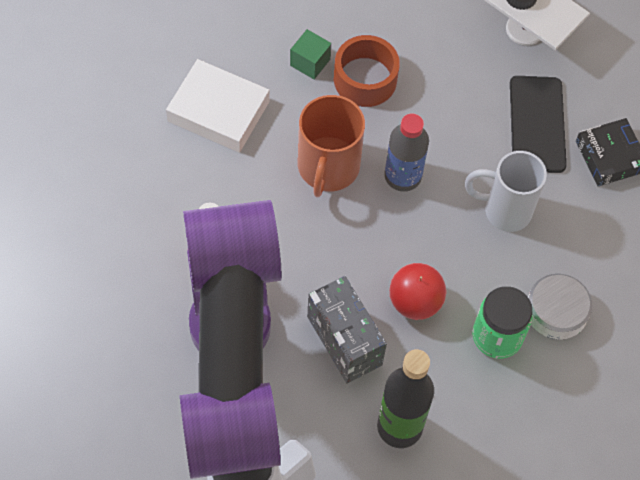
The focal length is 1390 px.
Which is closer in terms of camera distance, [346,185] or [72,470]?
[72,470]

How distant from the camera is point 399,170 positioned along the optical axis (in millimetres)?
1904

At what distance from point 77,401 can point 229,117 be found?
45.4 centimetres

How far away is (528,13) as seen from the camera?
200.9 centimetres

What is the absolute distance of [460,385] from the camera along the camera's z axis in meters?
1.83

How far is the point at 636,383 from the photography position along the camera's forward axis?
183.8 centimetres

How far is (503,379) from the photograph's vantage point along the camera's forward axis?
183.5 cm

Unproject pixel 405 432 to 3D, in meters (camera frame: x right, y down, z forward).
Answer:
(0.106, 0.240, 1.730)

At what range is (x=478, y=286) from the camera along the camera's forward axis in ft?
6.21

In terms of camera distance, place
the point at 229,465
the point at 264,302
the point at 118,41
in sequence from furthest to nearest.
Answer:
the point at 118,41 > the point at 264,302 > the point at 229,465

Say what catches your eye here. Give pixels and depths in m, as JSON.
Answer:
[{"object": "bottle", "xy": [406, 154], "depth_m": 1.864}, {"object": "jar", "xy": [502, 322], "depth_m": 1.768}]

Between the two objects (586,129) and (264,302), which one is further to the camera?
(586,129)

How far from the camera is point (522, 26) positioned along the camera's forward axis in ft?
6.58

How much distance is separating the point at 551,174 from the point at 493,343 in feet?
1.00

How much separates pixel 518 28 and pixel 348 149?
390 millimetres

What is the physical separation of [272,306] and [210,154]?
0.25 metres

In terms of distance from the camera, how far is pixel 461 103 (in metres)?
2.02

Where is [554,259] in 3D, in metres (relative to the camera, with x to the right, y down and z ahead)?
(0.323, 0.027, 1.915)
